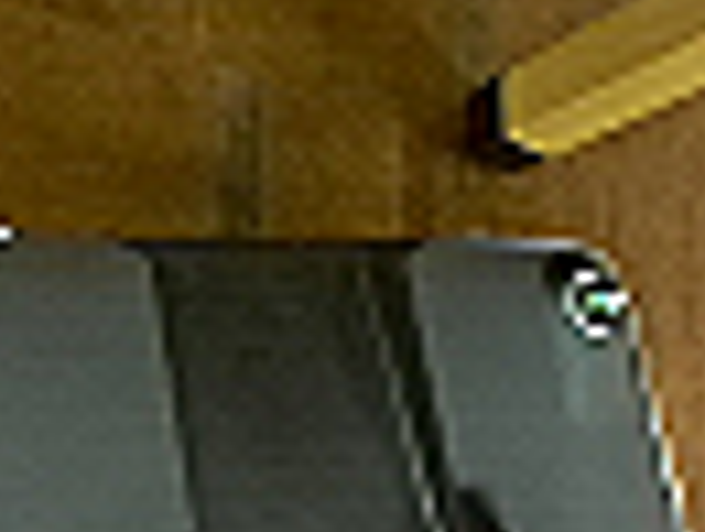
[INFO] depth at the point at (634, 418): 792 mm.
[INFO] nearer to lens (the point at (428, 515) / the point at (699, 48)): The point at (428, 515).
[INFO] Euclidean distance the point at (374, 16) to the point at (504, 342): 506 mm.
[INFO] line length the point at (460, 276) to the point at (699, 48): 348 mm.
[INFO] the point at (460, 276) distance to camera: 730 mm.
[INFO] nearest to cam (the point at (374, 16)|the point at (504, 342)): The point at (504, 342).
